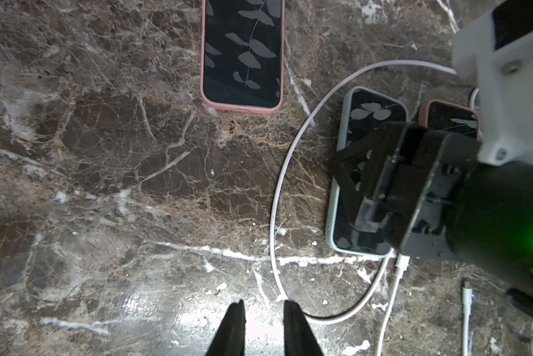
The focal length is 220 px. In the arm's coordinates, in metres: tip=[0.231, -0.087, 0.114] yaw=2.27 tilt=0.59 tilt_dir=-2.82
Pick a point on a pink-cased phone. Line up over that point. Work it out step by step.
Pink-cased phone: at (228, 107)
Spot straight below the gripper: (236, 257)
Offset right in the image ≈ -0.007 m
Offset up in the image ≈ 0.126 m
Image right, in the arm's axes = (cos(yaw), sin(yaw)) = (cos(2.27), sin(2.27)) = (-0.644, 0.765)
Image up, in the arm's axes = (-sin(yaw), cos(yaw)) = (-0.765, -0.644)
Move = offset right × image right + offset up × image up = -0.007 × (-0.644, 0.765) + 0.126 × (-0.765, -0.644) = (-0.092, -0.086) m
New position = tip + move = (0.231, -0.087) + (-0.092, -0.086) = (0.139, -0.173) m
Distance to move = √((-0.092)² + (-0.086)²) = 0.126 m
Lined up to begin with (within 0.02 m)? 0.126 ≥ 0.02, so no
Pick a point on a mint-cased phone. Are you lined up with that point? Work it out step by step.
Mint-cased phone: at (370, 108)
Spot straight below the gripper: (236, 257)
Offset right in the image ≈ 0.126 m
Offset up in the image ≈ 0.130 m
Image right, in the arm's axes = (cos(yaw), sin(yaw)) = (cos(2.27), sin(2.27)) = (-0.644, 0.765)
Image up, in the arm's axes = (-sin(yaw), cos(yaw)) = (-0.765, -0.644)
Move = offset right × image right + offset up × image up = 0.126 × (-0.644, 0.765) + 0.130 × (-0.765, -0.644) = (-0.181, 0.013) m
New position = tip + move = (0.231, -0.087) + (-0.181, 0.013) = (0.050, -0.074) m
Distance to move = √((-0.181)² + 0.013²) = 0.181 m
Lined up (within 0.02 m)? 0.181 ≥ 0.02, so no
